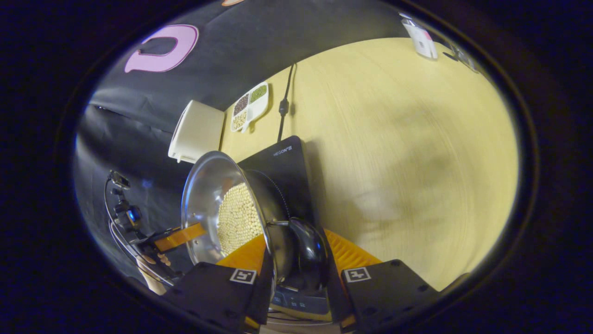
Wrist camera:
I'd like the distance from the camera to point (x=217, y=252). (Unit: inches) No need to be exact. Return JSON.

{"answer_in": 9}

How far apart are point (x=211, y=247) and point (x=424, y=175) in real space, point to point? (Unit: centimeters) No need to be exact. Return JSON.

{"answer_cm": 40}

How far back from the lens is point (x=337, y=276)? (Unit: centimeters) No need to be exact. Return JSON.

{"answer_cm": 6}

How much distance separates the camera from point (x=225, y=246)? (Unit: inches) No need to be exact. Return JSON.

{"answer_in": 10}

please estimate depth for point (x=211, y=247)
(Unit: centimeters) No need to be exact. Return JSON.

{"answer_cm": 24}

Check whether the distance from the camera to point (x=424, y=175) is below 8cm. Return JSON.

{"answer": false}

